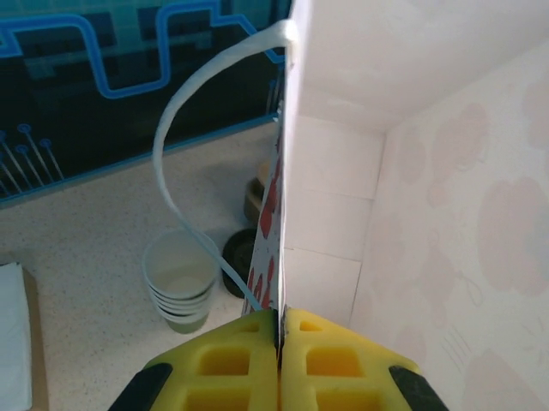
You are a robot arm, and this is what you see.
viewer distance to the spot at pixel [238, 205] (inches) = 27.1
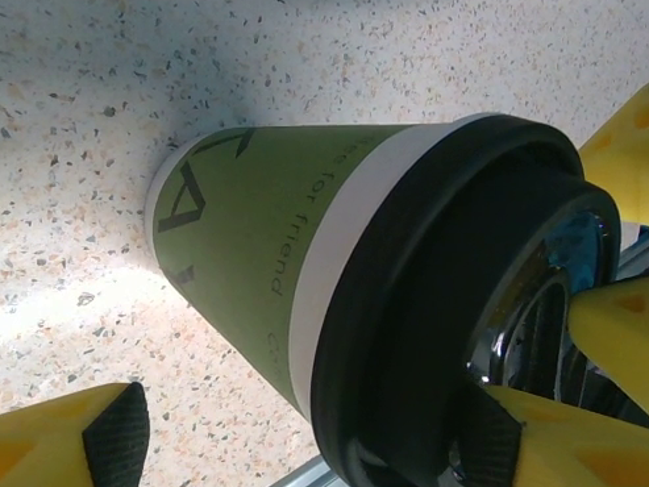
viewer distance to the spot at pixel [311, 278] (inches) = 3.8
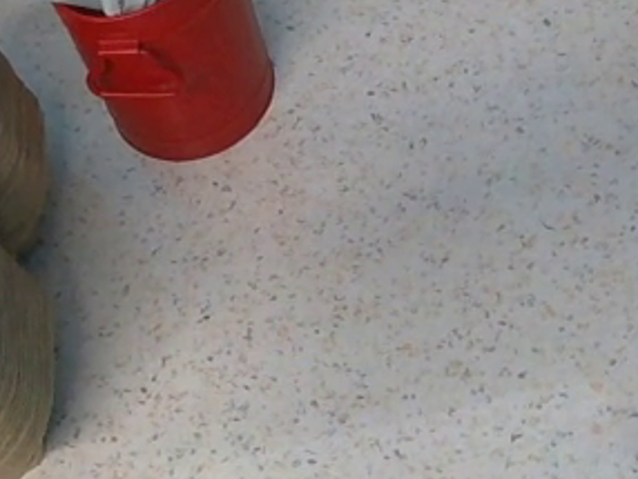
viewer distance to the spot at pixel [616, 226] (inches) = 15.8
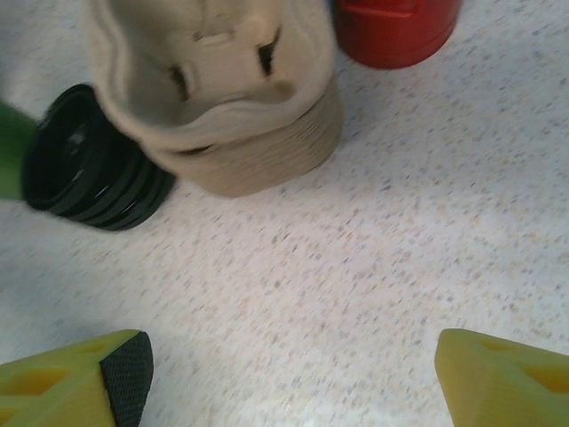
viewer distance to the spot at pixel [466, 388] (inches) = 3.1
